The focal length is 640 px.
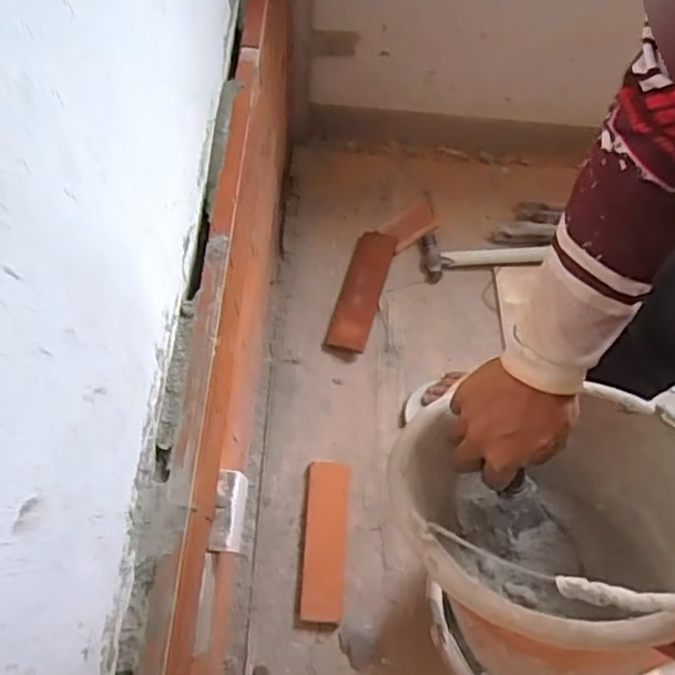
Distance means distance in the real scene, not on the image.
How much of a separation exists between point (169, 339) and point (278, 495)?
580 millimetres

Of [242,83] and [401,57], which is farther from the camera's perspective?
[401,57]

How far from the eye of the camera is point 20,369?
263mm

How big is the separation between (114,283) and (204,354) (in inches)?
7.52

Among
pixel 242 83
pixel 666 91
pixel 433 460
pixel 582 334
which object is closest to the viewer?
pixel 666 91

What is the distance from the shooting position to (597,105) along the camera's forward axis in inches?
46.35

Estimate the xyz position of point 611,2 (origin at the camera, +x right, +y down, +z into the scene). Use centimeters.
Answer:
(41.9, -51.5, 99.7)

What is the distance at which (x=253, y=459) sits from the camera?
1066 mm

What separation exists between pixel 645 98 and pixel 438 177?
85.2cm

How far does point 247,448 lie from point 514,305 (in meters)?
0.54

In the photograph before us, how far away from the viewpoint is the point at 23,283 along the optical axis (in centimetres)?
25.2

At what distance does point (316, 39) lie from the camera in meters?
1.04

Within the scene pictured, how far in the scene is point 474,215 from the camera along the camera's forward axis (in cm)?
122.7

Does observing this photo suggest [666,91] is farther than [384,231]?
No

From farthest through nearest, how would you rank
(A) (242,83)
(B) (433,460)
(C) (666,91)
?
(A) (242,83) → (B) (433,460) → (C) (666,91)

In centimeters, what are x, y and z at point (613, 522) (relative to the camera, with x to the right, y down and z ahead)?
(24.6, 16.5, 60.1)

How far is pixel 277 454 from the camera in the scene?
1054 mm

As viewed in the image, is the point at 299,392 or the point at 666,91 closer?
the point at 666,91

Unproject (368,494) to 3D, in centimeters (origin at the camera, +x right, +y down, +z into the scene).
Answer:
(4.9, 25.4, 105.9)

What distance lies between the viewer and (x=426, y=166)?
1234 millimetres

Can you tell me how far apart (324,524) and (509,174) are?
736mm

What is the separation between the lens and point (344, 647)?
977 millimetres

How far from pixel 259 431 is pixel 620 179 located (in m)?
0.79
